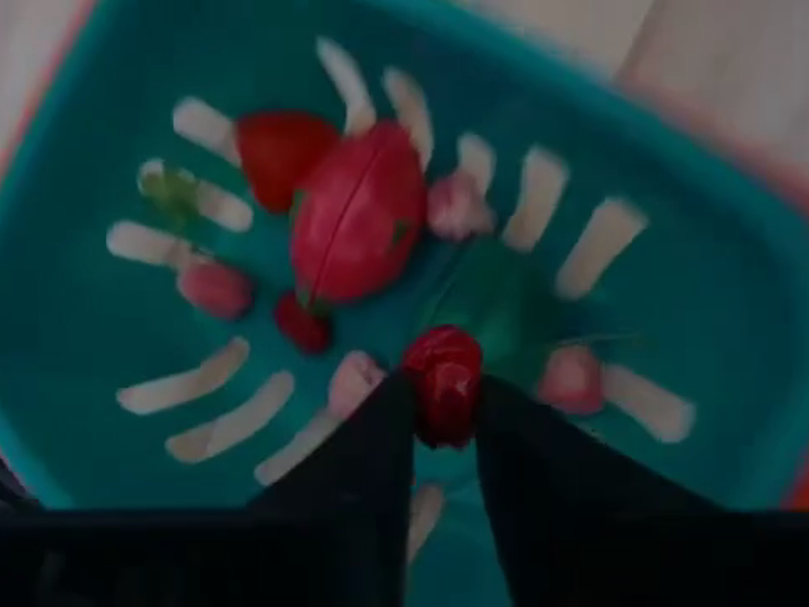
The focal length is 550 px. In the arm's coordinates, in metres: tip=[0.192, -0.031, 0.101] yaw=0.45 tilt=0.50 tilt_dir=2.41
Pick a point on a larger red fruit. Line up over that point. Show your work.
Larger red fruit: at (285, 140)
Spot straight below the gripper: (443, 403)
Offset right in the picture ≈ -0.069 m
Offset up in the picture ≈ 0.094 m
Picture right, in the arm's axes = (cos(yaw), sin(yaw)) = (cos(0.45), sin(0.45)) = (0.900, 0.435)
Picture up, in the arm's axes = (-sin(yaw), cos(yaw)) = (-0.435, 0.900)
Move = offset right * picture right + offset up * picture up = -0.069 * (0.900, 0.435) + 0.094 * (-0.435, 0.900) = (-0.103, 0.055) m
New position = tip + move = (0.192, -0.031) + (-0.103, 0.055) = (0.089, 0.024) m
Length of the move = sqrt((-0.103)^2 + 0.055^2) = 0.117 m
Lined up to begin with (within 0.02 m)? 0.117 >= 0.02, so no
